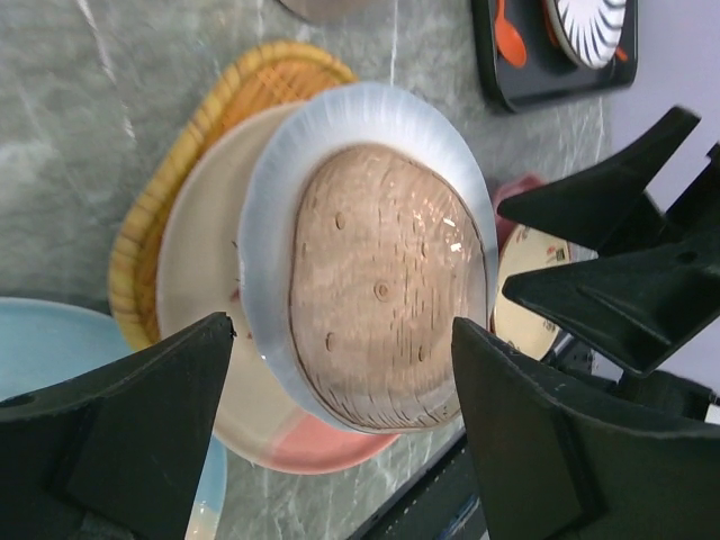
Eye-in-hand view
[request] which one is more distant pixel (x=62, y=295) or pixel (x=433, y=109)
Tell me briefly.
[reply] The farther one is pixel (x=433, y=109).
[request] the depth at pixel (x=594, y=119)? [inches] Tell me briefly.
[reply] Somewhere near 21.7 inches.
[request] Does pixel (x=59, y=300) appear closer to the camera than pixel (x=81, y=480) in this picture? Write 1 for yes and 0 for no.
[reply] 0
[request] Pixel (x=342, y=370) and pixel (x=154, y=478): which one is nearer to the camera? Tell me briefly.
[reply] Pixel (x=154, y=478) is nearer the lens.
